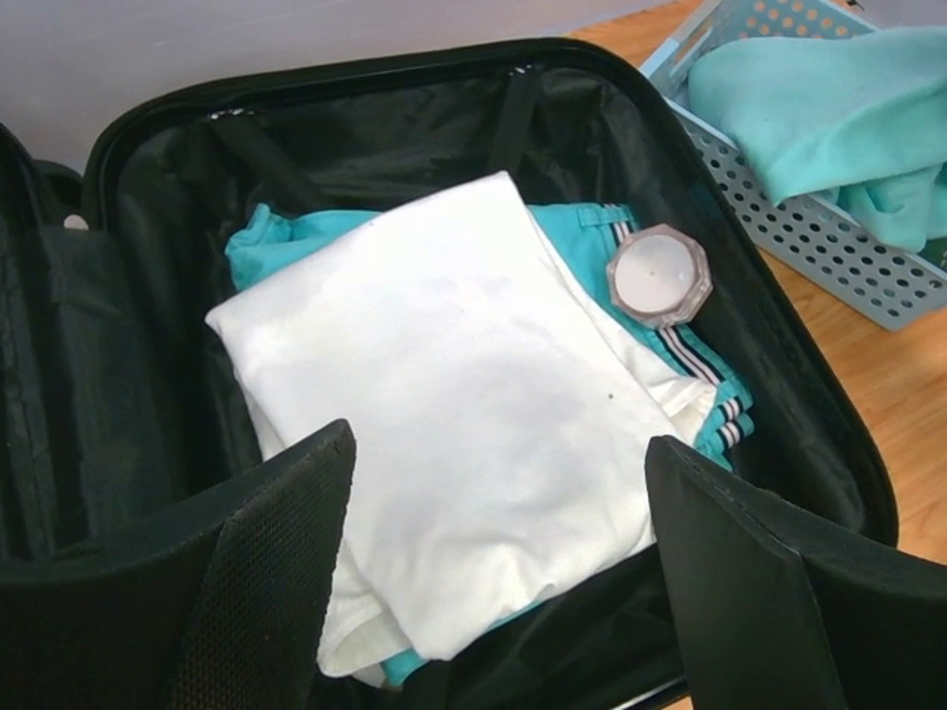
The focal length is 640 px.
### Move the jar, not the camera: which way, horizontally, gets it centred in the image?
Left

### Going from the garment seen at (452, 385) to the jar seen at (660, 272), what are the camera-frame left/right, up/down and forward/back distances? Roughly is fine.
0.13m to the right; 0.07m up; 0.06m forward

